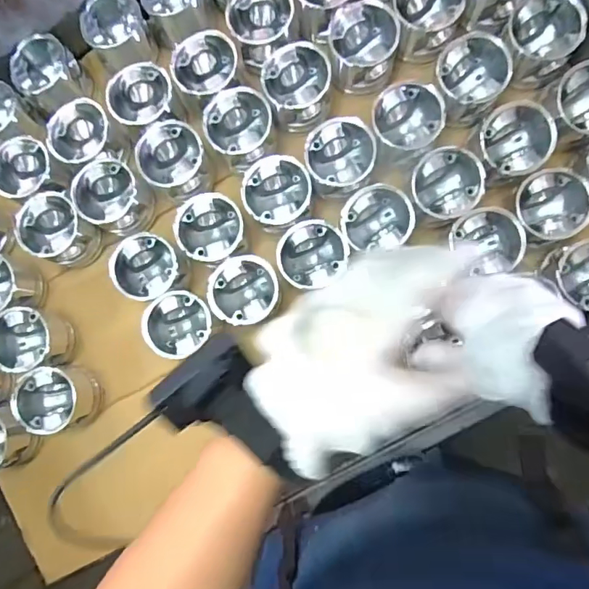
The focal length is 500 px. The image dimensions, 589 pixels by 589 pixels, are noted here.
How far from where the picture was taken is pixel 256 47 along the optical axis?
710 millimetres

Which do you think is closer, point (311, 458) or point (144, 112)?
point (311, 458)

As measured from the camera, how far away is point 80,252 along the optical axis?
2.343 ft

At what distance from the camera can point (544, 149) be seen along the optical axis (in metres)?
0.677

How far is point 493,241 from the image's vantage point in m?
0.705

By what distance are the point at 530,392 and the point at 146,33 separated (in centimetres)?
72.0

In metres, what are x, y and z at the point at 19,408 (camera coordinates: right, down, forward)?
(-0.386, 0.161, 0.664)

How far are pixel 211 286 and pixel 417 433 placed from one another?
322mm

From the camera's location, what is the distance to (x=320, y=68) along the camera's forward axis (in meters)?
0.721

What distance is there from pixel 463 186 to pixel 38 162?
0.616 m

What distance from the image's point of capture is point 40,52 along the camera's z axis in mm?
761

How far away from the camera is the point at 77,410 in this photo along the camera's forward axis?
2.299 ft

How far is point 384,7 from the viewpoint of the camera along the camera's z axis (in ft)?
2.221

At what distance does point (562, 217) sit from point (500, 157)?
0.375 feet

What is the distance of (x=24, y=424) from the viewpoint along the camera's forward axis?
66.1 centimetres

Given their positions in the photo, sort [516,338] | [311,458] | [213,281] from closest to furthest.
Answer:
1. [311,458]
2. [516,338]
3. [213,281]

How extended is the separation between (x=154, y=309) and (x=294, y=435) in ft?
1.530

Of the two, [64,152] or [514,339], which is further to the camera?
[64,152]

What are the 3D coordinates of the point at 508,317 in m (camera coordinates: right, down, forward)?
(0.157, 0.018, 0.374)

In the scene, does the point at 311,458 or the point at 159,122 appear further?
the point at 159,122

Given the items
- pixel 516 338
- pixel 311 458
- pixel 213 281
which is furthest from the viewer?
pixel 213 281

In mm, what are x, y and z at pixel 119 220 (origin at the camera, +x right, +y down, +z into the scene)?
(-251, -104, 699)

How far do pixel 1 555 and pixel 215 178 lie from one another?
634 mm
